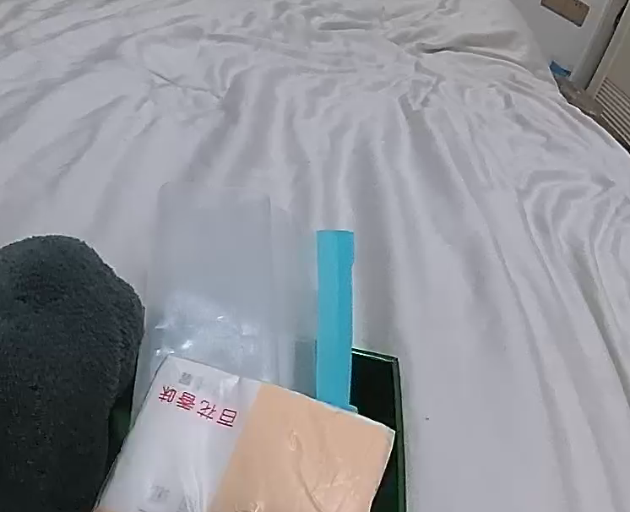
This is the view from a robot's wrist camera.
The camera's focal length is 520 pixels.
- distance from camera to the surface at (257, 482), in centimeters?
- Approximately 9 centimeters
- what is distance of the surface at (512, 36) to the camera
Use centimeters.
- Approximately 63 centimeters
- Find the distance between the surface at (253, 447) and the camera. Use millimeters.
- Approximately 93 millimeters
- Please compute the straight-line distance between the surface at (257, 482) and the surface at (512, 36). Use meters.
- Approximately 0.70 meters
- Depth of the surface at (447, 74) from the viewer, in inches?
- Approximately 18 inches
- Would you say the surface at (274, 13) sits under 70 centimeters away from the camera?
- Yes
